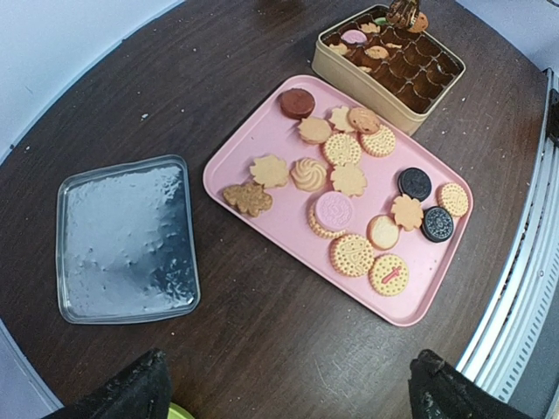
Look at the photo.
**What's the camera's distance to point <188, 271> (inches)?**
12.0 inches

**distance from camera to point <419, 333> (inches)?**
12.1 inches

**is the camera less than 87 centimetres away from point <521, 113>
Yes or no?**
yes

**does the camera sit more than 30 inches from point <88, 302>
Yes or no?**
no

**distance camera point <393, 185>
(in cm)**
35.1 centimetres

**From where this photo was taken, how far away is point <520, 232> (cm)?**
35.7 centimetres

